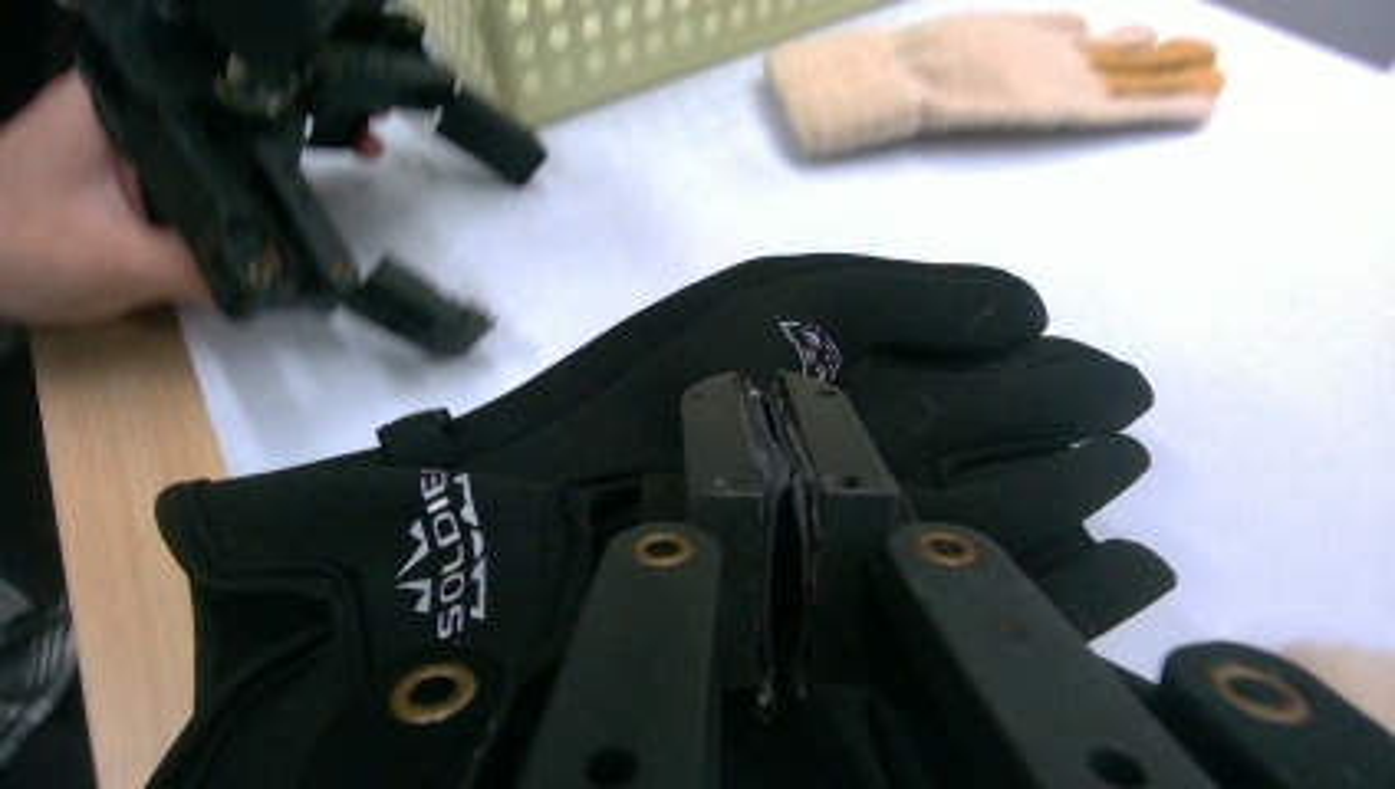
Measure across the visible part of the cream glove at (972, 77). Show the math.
True span ≈ 20.0 cm
Edges: (776, 94), (1215, 58)
Apparent span = √((1215 − 776)² + (94 − 58)²) = 440 px
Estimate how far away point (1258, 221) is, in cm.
27.5
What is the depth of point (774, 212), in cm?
28.3
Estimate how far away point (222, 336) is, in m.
0.25
